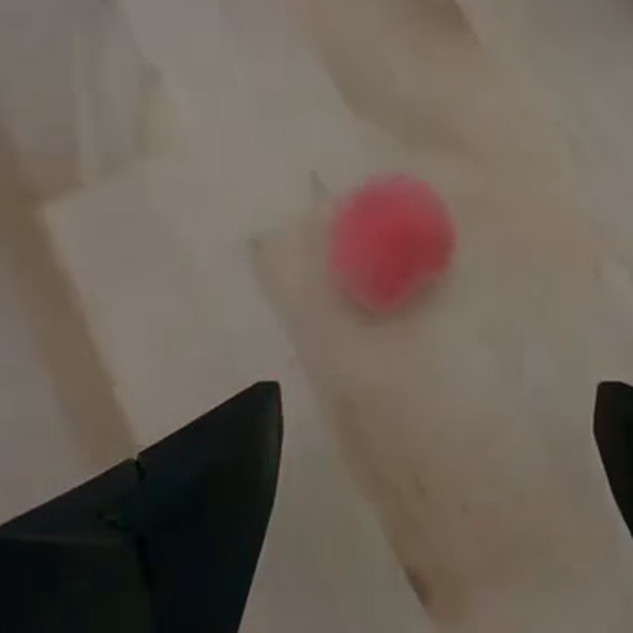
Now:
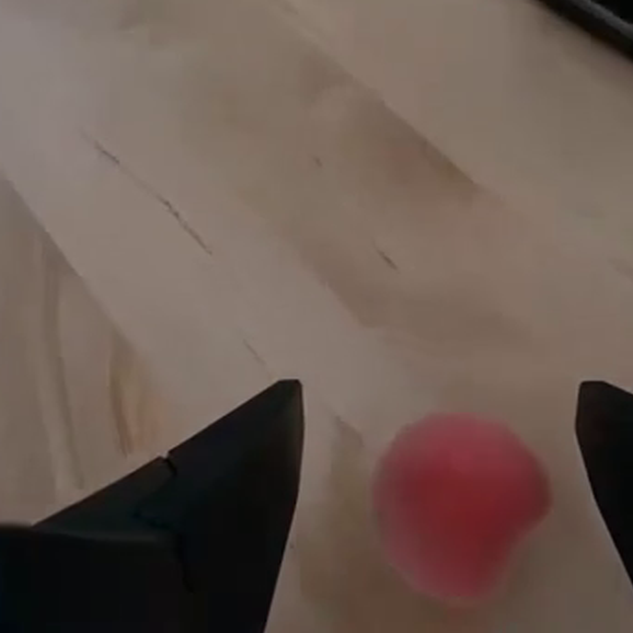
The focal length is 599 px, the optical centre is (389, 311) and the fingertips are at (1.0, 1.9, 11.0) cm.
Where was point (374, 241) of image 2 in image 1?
[378, 57]
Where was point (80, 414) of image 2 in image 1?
[108, 121]
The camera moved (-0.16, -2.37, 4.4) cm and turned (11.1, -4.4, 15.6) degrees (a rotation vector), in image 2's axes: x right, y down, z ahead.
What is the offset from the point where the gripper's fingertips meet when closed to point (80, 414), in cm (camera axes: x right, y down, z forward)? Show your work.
Match in image 1: (108, 121)
Lens distortion: small
With the camera's turn undone = (108, 121) rotated by (-11.1, 4.4, -15.6) degrees = (146, 316)
Parallax in y = 316 − 414 = -98 px
Pixels from centre = 316 − 311 = 5 px
Depth = (focal length × move down − pixels from centre × move ahead) / parallax = (599 × (-2.37) − 5 × 4.4) / (-98) = (-1419.63 − 22) / (-98) = -1441.63 / (-98) = 14.7 cm
Right of the camera = (x − centre x) × depth / focal length = (80 − 389) × 14.7 / 599 = -7.6 cm
Down from the camera = (y − centre y) × depth / focal length = (414 − 311) × 14.7 / 599 = 2.5 cm
Offset = (right, down, depth) − fingertips = (-7.6, 2.5, 14.7) − (1.0, 1.9, 11.0) = (-8.6, 0.6, 3.7) cm
Between the fingers? no
